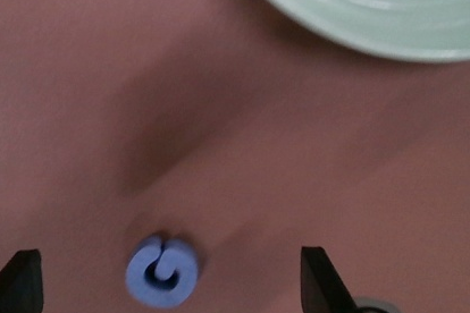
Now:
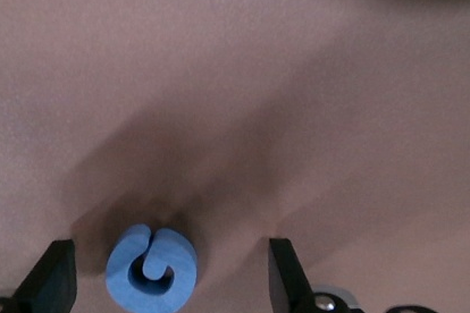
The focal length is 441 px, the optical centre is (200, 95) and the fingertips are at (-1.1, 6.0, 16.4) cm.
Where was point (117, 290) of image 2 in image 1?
[134, 288]
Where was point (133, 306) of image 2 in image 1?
[146, 300]
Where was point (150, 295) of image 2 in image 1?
[160, 291]
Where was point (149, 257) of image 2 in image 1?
[160, 263]
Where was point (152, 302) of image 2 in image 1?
[162, 296]
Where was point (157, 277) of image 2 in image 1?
[166, 277]
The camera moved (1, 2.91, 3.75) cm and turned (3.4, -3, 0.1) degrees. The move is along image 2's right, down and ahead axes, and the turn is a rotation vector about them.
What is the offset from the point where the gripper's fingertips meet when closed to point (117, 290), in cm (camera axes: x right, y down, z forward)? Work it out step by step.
Same point in image 1: (134, 288)
Lens distortion: small
Without the rotation = (134, 288) rotated by (-3.4, 3, -0.1) degrees = (156, 319)
Parallax in x = 156 - 117 = 39 px
Pixels from centre = 156 - 200 = -44 px
Depth = (focal length * move right - pixels from centre * move ahead) / parallax = (441 * 1 - (-44) * 3.75) / 39 = (441 - (-165)) / 39 = 606 / 39 = 15.5 cm
Right of the camera = (x - centre x) * depth / focal length = (117 - 200) * 15.5 / 441 = -2.9 cm
Down from the camera = (y - centre y) * depth / focal length = (290 - 95) * 15.5 / 441 = 6.9 cm
From the fingertips = (right, down, depth) - fingertips = (-2.9, 6.9, 15.5) - (-1.1, 6.0, 16.4) = (-1.8, 0.9, -0.9) cm
Is that point where the fingertips would close? yes
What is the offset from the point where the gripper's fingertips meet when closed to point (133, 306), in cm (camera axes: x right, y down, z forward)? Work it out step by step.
Same point in image 1: (146, 300)
Lens distortion: small
Without the rotation = (146, 300) rotated by (-3.4, 3, -0.1) degrees = (168, 332)
Parallax in x = 168 - 133 = 35 px
Pixels from centre = 168 - 200 = -32 px
Depth = (focal length * move right - pixels from centre * move ahead) / parallax = (441 * 1 - (-32) * 3.75) / 35 = (441 - (-120)) / 35 = 561 / 35 = 16.0 cm
Right of the camera = (x - centre x) * depth / focal length = (133 - 200) * 16.0 / 441 = -2.4 cm
Down from the camera = (y - centre y) * depth / focal length = (306 - 95) * 16.0 / 441 = 7.7 cm
From the fingertips = (right, down, depth) - fingertips = (-2.4, 7.7, 16.0) - (-1.1, 6.0, 16.4) = (-1.3, 1.7, -0.4) cm
Is that point where the fingertips would close? maybe
